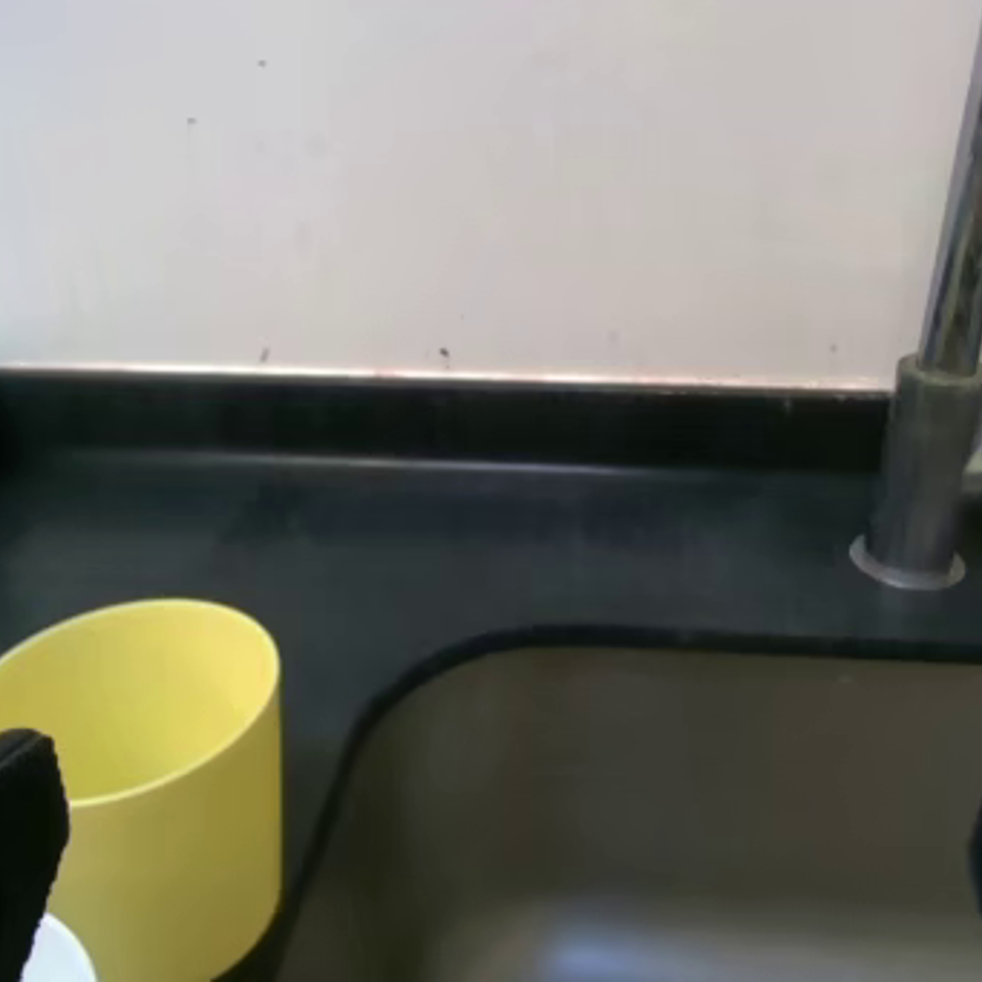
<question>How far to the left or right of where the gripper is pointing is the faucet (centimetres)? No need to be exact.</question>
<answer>right: 17 cm</answer>
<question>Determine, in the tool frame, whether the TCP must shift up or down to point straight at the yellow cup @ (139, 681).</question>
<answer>down</answer>
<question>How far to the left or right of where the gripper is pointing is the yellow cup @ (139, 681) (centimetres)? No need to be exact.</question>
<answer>left: 11 cm</answer>
